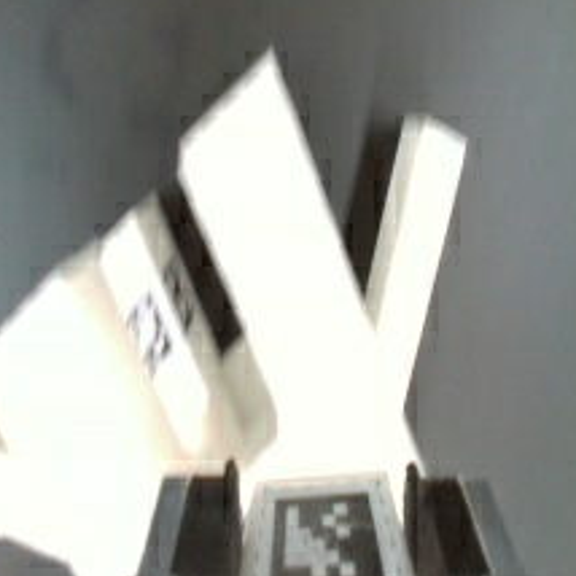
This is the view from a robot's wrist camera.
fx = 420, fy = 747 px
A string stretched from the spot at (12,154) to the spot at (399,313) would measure 0.190 m.
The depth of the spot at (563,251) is 0.226 m.
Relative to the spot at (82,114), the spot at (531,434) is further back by 0.033 m.
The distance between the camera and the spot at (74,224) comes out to 0.212 m.
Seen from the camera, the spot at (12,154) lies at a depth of 0.207 m.
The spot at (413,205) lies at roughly 0.190 m from the camera.
